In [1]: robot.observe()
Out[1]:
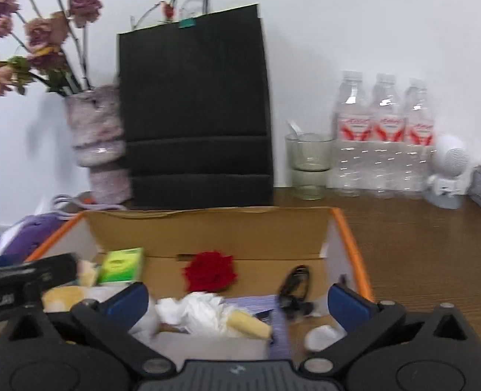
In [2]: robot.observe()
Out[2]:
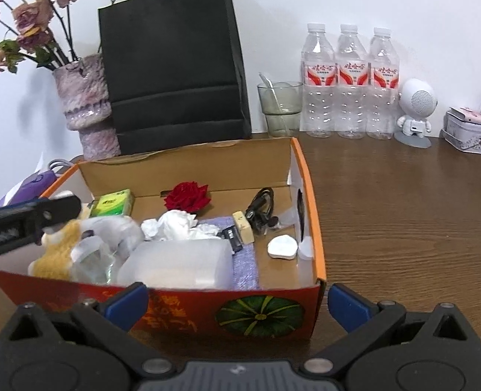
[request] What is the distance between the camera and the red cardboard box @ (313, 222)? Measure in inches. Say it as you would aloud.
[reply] seven inches
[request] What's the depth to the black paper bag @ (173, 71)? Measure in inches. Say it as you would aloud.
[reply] seventeen inches
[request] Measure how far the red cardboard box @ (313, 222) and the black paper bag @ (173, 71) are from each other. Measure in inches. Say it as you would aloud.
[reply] fifteen inches
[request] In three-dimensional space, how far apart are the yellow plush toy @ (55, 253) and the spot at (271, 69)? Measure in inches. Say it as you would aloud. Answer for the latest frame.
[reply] nineteen inches
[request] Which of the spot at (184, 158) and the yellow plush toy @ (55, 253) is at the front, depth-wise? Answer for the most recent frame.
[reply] the yellow plush toy @ (55, 253)
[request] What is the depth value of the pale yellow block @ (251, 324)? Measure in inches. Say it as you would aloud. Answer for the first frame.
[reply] seven inches
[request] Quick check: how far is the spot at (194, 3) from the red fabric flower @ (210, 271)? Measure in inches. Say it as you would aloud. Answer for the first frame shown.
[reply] nineteen inches
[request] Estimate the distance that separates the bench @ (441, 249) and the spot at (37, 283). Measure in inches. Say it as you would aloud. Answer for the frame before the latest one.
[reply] seventeen inches
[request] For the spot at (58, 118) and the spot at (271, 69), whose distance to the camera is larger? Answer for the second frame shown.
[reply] the spot at (58, 118)
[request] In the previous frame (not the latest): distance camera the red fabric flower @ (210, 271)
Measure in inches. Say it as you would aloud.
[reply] eleven inches
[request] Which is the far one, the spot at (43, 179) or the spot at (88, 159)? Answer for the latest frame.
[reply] the spot at (88, 159)
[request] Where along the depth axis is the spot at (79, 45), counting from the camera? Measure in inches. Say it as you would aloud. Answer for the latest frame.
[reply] twenty inches
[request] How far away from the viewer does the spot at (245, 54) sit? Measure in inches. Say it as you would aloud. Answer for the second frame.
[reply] twenty inches
